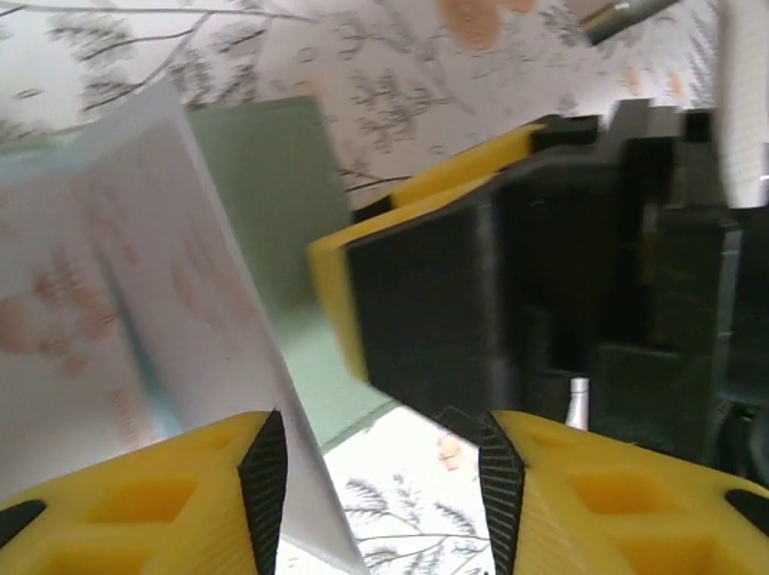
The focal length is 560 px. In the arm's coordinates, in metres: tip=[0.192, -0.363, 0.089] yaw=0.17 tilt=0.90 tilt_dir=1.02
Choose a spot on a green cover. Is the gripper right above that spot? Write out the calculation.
Green cover: at (268, 189)
Where the gripper would land: (211, 399)
Gap right in the image ≈ 0.013 m
Gap up in the image ≈ 0.060 m
Image right, in the arm's axes = (cos(yaw), sin(yaw)) = (cos(0.17), sin(0.17)) = (0.986, 0.169)
Image up, in the arm's axes = (-sin(yaw), cos(yaw)) = (-0.169, 0.986)
Move = gap right × image right + gap up × image up = 0.013 × (0.986, 0.169) + 0.060 × (-0.169, 0.986) = (0.003, 0.061) m
New position = tip + move = (0.192, -0.363) + (0.003, 0.061) = (0.195, -0.302) m
Distance to move = √(0.003² + 0.061²) = 0.061 m
Lined up (within 0.02 m)? 0.061 ≥ 0.02, so no
